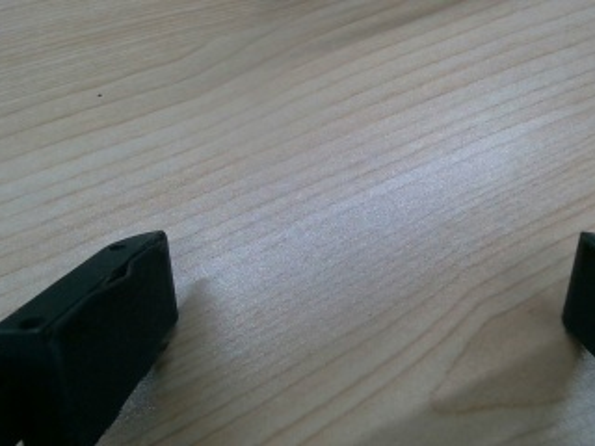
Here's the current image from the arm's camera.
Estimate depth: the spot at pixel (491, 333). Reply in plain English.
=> It's 0.094 m away.
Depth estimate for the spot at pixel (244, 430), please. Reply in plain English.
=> Close to 0.090 m.
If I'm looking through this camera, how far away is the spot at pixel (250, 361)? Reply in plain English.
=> It's roughly 0.096 m from the lens.
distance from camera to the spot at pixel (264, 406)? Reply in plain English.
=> Around 0.091 m.
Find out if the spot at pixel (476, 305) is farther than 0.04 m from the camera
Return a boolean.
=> True
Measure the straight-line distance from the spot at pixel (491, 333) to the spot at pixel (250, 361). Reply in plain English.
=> Close to 0.058 m.
